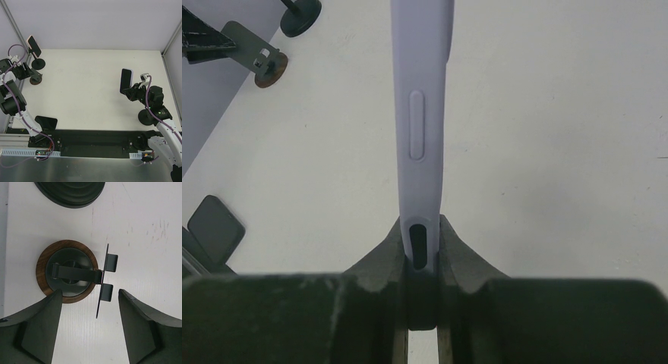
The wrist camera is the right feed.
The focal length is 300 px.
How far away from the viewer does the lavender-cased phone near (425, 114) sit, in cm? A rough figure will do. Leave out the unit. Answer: 7
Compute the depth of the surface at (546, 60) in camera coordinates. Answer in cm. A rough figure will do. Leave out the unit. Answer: 39
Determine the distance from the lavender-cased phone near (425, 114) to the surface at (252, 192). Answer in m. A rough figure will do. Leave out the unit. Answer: 0.56
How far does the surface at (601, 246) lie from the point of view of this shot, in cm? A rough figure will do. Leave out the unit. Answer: 29
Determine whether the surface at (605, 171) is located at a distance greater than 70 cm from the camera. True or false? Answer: false
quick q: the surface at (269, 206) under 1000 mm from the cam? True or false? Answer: true
